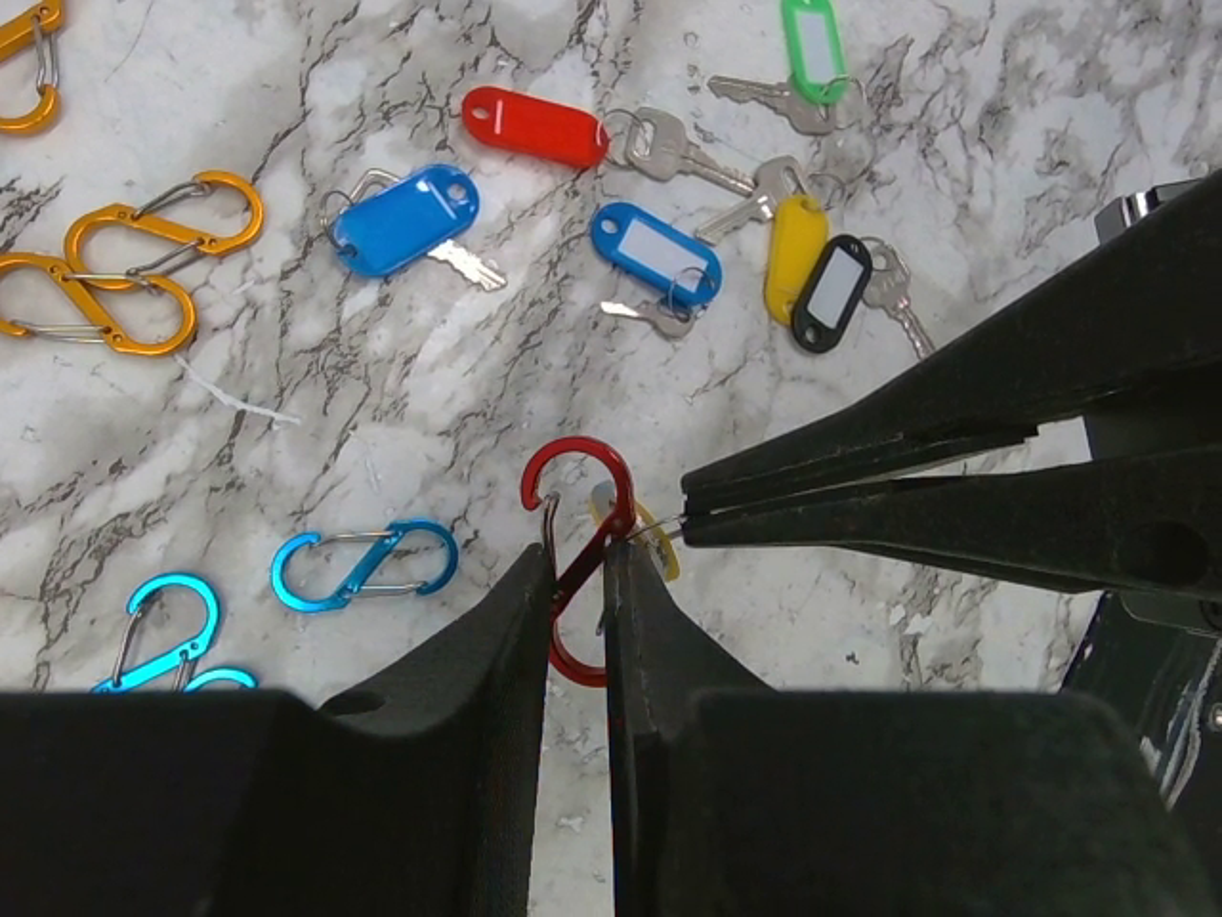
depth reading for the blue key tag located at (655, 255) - 9.9 inches.
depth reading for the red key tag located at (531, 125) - 9.5 inches.
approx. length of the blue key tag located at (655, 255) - 1.9 inches.
